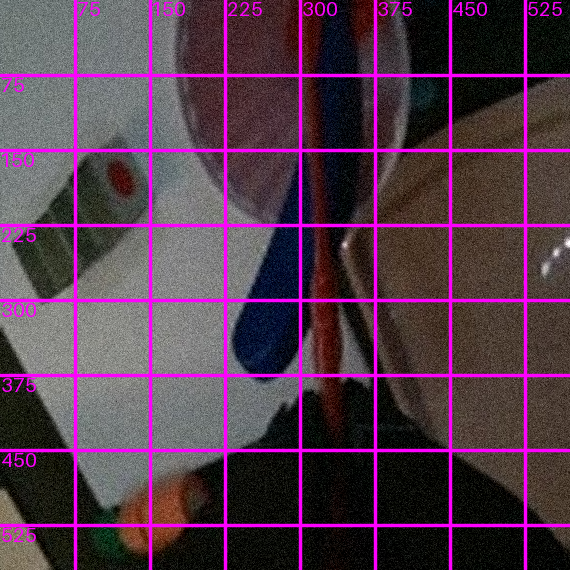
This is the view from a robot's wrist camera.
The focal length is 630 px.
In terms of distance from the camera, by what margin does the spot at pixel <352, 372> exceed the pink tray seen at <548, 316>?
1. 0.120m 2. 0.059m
2

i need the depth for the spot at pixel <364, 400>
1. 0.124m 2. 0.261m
1

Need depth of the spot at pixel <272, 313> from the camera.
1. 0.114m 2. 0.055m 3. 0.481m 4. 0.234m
4

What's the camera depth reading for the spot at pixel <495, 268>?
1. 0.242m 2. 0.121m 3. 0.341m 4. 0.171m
3

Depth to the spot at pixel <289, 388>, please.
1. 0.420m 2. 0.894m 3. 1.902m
1

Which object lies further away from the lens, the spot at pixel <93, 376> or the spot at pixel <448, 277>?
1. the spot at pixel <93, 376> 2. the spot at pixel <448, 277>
1

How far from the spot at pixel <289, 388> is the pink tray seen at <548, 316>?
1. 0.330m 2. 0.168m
2

